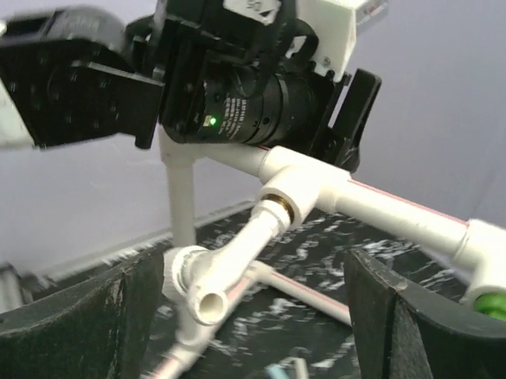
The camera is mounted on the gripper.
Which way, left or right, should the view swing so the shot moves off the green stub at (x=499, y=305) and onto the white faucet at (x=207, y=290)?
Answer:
left
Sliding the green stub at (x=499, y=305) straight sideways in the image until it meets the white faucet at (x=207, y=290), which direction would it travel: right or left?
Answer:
left
